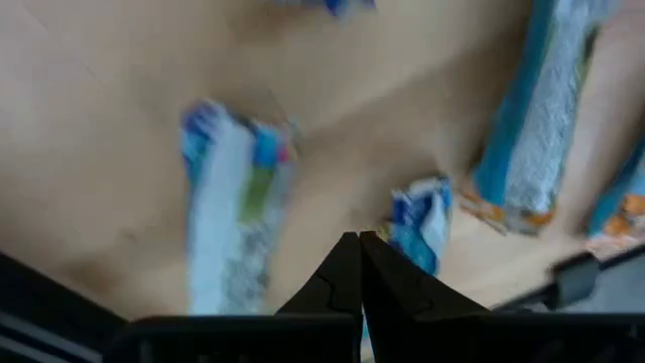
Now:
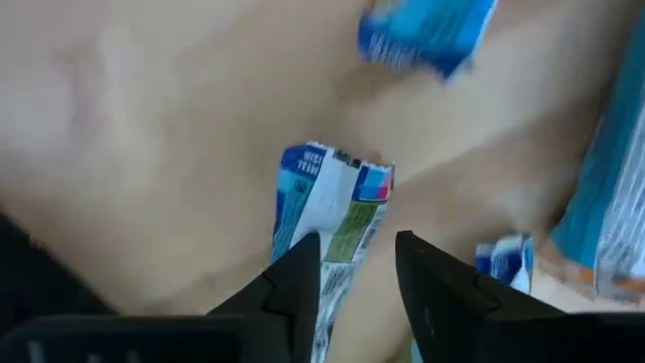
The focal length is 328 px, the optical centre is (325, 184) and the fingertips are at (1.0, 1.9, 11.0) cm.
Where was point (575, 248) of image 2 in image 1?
[487, 189]
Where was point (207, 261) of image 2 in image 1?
[124, 219]
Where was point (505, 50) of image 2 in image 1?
out of view
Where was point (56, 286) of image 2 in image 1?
out of view
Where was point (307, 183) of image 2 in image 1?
[209, 147]
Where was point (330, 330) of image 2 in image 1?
[263, 281]
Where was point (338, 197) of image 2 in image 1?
[239, 164]
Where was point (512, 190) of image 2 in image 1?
[435, 130]
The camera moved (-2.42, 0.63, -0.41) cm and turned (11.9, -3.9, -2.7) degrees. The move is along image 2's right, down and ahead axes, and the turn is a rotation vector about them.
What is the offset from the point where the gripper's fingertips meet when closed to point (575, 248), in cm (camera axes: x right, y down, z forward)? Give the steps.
Match in image 1: (487, 189)
Lens distortion: small
With the camera's turn undone = (487, 189) rotated by (-11.9, 3.9, 2.7) degrees = (519, 269)
Shift in x = 519 - 575 = -56 px
Pixels from centre = 519 - 325 = 194 px
Depth = (focal length * move right - pixels from centre * move ahead) / shift = (328 * (-2.42) - 194 * (-0.41)) / (-56) = (-793.76 - (-79.54)) / (-56) = -714.22 / (-56) = 12.8 cm
Right of the camera = (x - centre x) * depth / focal length = (575 - 325) * 12.8 / 328 = 9.8 cm
Down from the camera = (y - centre y) * depth / focal length = (248 - 184) * 12.8 / 328 = 2.5 cm
Offset = (right, down, depth) - fingertips = (9.8, 2.5, 12.8) - (1.0, 1.9, 11.0) = (8.8, 0.6, 1.8) cm
Would the fingertips close on that exact spot? no
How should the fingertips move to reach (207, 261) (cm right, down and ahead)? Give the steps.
Match in image 1: (124, 219)
Lens distortion: small
With the camera's turn undone = (124, 219) rotated by (-11.9, 3.9, 2.7) degrees = (143, 278)
Shift in x = 143 - 207 = -64 px
Pixels from centre = 143 - 325 = -182 px
Depth = (focal length * move right - pixels from centre * move ahead) / shift = (328 * (-2.42) - (-182) * (-0.41)) / (-64) = (-793.76 - 74.62) / (-64) = -868.38 / (-64) = 13.6 cm
Right of the camera = (x - centre x) * depth / focal length = (207 - 325) * 13.6 / 328 = -4.9 cm
Down from the camera = (y - centre y) * depth / focal length = (261 - 184) * 13.6 / 328 = 3.2 cm
Offset = (right, down, depth) - fingertips = (-4.9, 3.2, 13.6) - (1.0, 1.9, 11.0) = (-5.9, 1.3, 2.6) cm
Would the fingertips close on that exact spot? no
